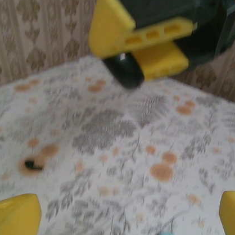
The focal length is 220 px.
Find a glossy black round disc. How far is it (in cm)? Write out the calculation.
Pixel: (125, 70)
Edges: (114, 77), (136, 61)
Size in the image = sqrt((136 - 114)^2 + (77 - 61)^2) = 27 px
Physical size ≈ 1.9 cm
Depth = focal length * physical size / size in the image = 220 * 1.9 / 27 = 15.5 cm
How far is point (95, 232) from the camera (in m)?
0.29
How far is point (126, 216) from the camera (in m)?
0.31
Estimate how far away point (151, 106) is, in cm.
54.6
